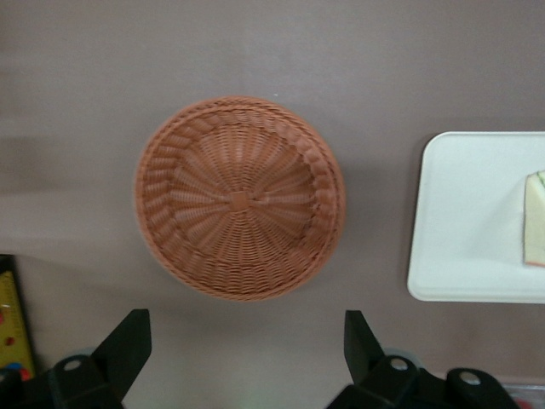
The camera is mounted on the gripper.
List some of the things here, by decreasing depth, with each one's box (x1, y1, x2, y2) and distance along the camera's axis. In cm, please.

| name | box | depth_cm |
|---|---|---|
| white tray | [408, 132, 545, 303] | 50.8 |
| round wicker basket | [135, 96, 346, 301] | 49.6 |

